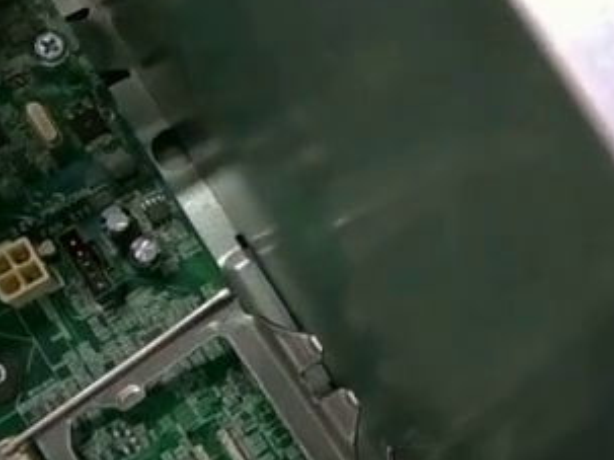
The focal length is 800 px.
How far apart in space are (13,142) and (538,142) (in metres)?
0.15

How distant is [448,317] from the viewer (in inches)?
3.28

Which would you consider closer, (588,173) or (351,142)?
(588,173)

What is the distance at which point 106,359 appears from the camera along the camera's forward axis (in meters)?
0.17

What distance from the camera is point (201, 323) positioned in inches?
6.97

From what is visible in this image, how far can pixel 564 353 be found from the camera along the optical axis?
6.1 centimetres

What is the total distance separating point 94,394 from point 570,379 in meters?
0.13

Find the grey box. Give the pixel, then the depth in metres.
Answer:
[410,122], 0.064 metres

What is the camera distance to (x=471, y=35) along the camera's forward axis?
1.90 inches

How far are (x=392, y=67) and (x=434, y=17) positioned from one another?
0.035ft

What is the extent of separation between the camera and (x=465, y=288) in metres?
0.07

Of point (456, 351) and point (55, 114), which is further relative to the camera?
point (55, 114)

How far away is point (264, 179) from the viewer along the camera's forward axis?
5.16 inches

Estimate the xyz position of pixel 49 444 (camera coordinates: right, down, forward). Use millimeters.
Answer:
(-51, 43, 168)

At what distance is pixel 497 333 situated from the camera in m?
0.07

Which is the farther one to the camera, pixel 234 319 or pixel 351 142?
pixel 234 319

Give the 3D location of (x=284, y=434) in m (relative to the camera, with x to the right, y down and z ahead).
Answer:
(-0.004, 0.044, 0.175)

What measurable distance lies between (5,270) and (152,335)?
3.2 cm
